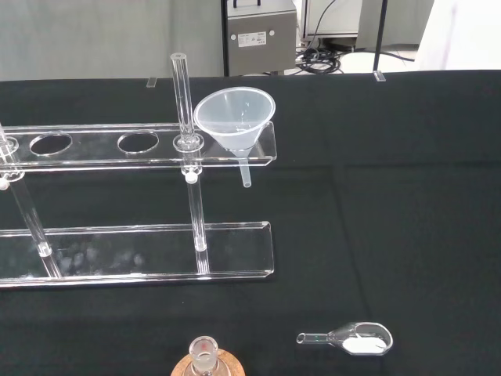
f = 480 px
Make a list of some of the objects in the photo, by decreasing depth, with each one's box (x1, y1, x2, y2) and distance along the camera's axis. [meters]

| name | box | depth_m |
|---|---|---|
| black cable | [290, 48, 341, 75] | 2.364 |
| gray metal box | [228, 0, 297, 76] | 1.888 |
| clear acrylic rack | [0, 53, 276, 287] | 0.653 |
| glass weighing scoop | [296, 322, 393, 356] | 0.553 |
| clear plastic funnel | [194, 87, 276, 187] | 0.543 |
| glass flask | [183, 336, 231, 376] | 0.454 |

